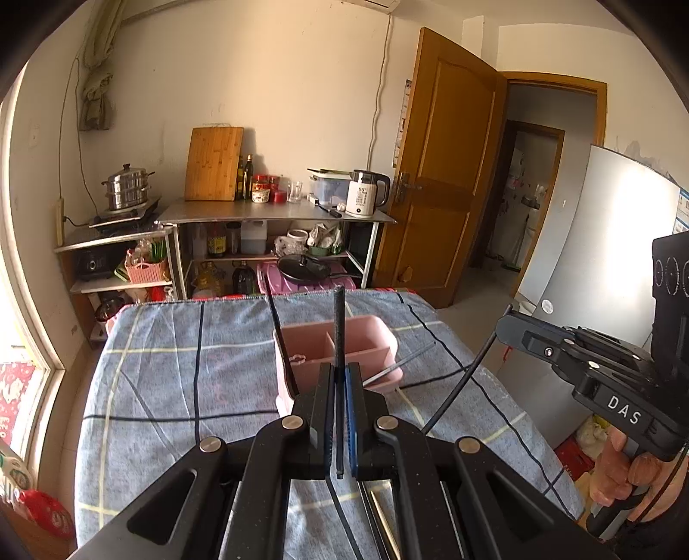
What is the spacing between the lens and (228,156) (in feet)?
3.961

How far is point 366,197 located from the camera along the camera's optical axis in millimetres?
1225

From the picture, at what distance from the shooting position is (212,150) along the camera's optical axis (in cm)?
116.2

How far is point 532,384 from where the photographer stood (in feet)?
2.747

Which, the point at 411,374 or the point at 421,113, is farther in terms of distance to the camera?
the point at 421,113

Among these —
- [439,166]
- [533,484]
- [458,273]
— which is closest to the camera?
[533,484]

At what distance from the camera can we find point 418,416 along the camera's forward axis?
0.383 m

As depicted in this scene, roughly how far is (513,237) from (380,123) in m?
2.858

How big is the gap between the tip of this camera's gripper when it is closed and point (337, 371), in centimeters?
1.1

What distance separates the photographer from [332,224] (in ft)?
4.977

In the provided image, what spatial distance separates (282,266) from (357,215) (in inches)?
18.94

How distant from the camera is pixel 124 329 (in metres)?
0.417

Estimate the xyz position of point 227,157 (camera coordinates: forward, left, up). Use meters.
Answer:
(1.207, 0.629, 0.793)

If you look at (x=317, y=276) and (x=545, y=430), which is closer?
(x=545, y=430)

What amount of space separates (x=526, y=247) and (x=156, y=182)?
4332 mm

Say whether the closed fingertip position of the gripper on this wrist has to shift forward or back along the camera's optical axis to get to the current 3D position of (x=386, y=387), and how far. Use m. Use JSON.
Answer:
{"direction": "forward", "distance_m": 0.178}

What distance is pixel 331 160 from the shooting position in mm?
1477

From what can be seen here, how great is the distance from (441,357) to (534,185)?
3.781 metres

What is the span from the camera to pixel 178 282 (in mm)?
1124

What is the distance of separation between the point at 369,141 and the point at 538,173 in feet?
9.145

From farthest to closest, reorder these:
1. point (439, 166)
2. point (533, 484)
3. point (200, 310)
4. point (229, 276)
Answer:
point (229, 276)
point (439, 166)
point (200, 310)
point (533, 484)

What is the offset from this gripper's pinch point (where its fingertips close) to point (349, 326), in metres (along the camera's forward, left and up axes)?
(0.227, -0.011, 0.002)

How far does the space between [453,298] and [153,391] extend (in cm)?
215.5

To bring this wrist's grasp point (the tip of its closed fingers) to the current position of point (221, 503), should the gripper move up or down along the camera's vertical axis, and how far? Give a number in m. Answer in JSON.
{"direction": "down", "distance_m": 0.020}

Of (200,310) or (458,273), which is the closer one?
(200,310)

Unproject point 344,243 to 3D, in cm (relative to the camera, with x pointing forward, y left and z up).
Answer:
(169.8, -1.9, 38.1)

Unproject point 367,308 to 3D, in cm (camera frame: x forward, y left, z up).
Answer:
(62.7, -6.2, -1.5)
